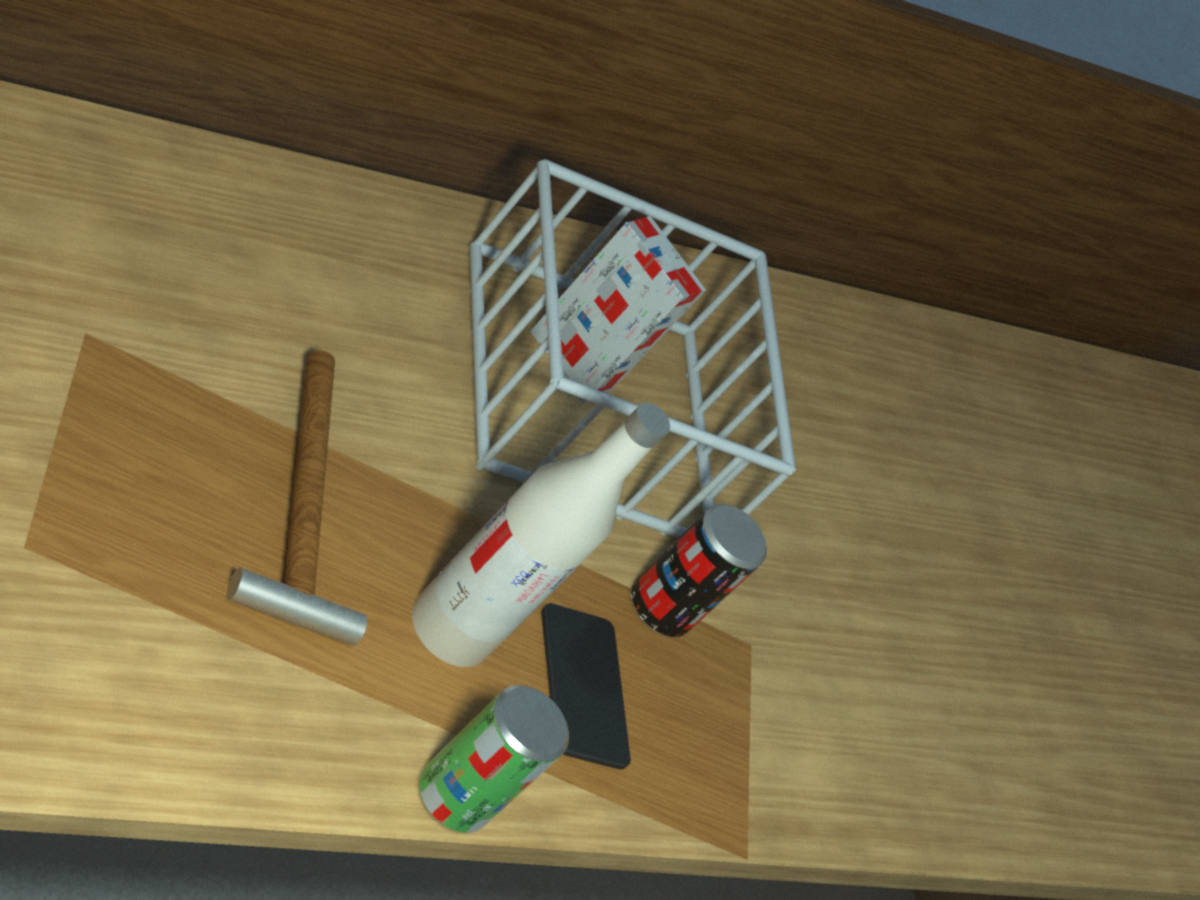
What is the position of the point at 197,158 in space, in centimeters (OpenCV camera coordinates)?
(-35.8, -25.9, 226.7)

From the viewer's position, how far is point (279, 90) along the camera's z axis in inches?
93.49

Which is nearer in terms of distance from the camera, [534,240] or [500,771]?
[500,771]

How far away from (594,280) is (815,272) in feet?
1.809

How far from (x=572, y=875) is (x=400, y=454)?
3.536ft

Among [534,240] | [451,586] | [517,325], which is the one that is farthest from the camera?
[534,240]

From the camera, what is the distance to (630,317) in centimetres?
230.6

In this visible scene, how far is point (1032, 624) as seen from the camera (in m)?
2.560

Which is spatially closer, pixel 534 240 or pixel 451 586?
pixel 451 586

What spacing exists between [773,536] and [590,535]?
1.563 feet

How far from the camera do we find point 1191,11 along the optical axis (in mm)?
5632

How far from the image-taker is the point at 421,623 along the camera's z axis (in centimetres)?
207.2

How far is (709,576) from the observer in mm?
2178

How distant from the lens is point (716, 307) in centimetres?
248.2

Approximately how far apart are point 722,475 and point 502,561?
1.081ft

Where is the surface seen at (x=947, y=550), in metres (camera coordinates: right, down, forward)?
(0.348, 0.101, 2.552)

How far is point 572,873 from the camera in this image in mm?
3127
